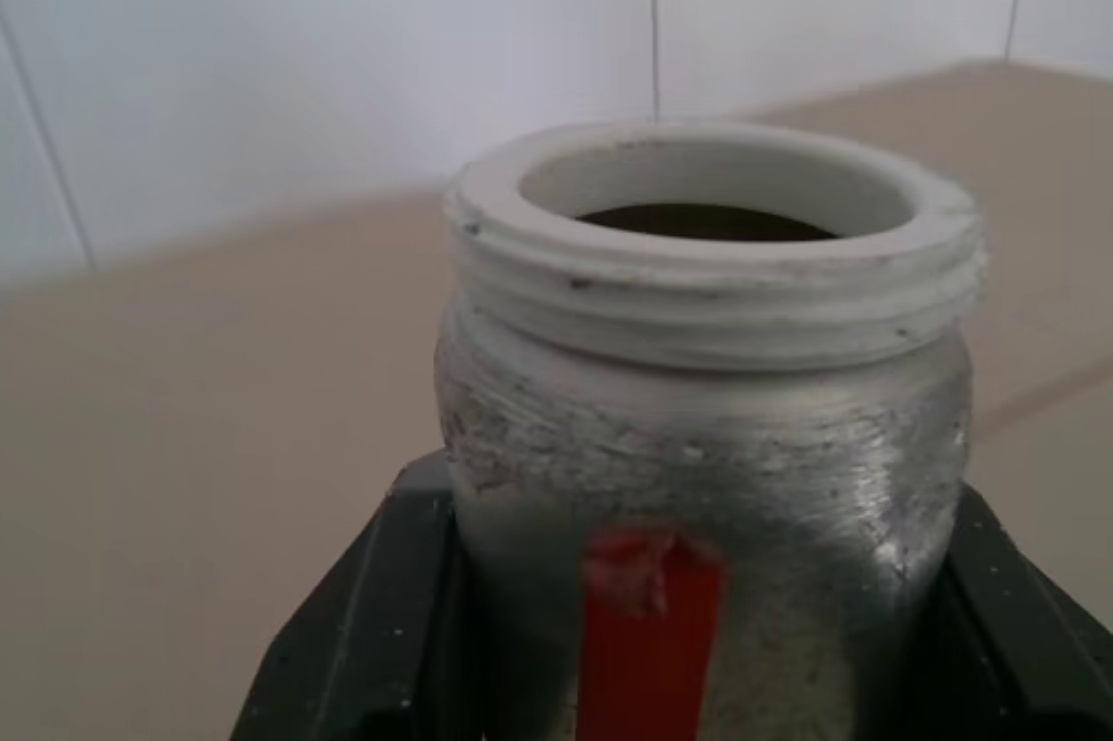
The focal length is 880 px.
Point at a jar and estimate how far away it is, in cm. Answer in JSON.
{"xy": [700, 348], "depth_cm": 5.4}
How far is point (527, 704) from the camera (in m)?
0.07
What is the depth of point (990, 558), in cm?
7.0
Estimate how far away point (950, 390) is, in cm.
6.2
